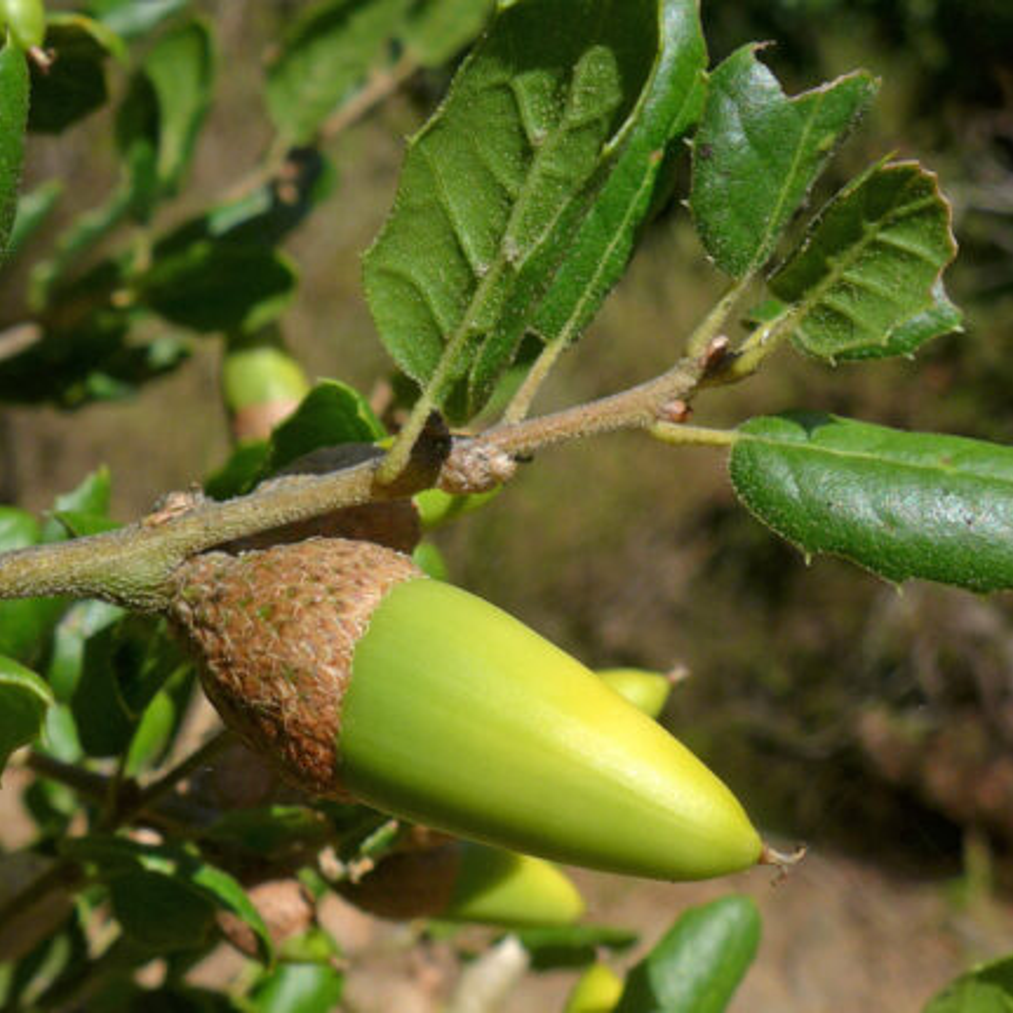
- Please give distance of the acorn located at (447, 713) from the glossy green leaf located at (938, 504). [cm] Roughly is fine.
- about 3 cm
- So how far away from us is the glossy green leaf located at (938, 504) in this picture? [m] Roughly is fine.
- about 0.11 m
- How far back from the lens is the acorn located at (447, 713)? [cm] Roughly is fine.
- about 10 cm
